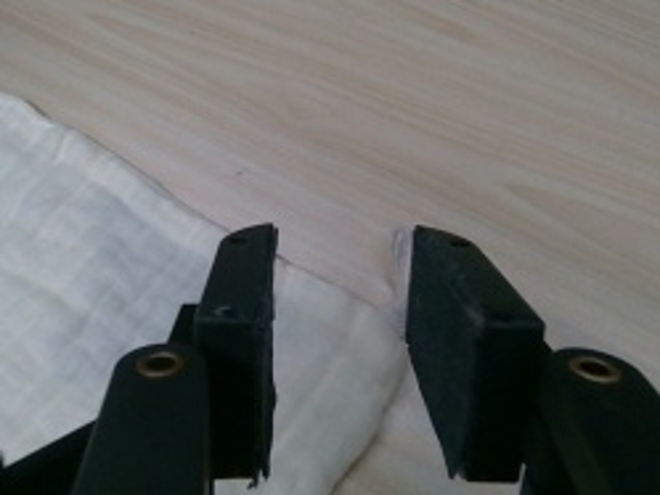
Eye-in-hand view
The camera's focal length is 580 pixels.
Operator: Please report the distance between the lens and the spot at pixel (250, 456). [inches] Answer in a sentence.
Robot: Relative to the camera, the spot at pixel (250, 456) sits at a depth of 2.9 inches.
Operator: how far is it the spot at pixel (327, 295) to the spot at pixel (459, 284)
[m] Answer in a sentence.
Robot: Measured point to point, the spot at pixel (327, 295) and the spot at pixel (459, 284) are 0.096 meters apart.
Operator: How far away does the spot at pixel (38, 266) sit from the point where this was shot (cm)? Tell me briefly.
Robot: The spot at pixel (38, 266) sits 18.0 centimeters from the camera.
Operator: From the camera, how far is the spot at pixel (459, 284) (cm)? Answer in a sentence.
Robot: The spot at pixel (459, 284) appears at a camera distance of 8.2 centimeters.
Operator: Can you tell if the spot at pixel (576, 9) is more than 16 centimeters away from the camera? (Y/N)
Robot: Y
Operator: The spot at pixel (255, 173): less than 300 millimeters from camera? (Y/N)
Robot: Y
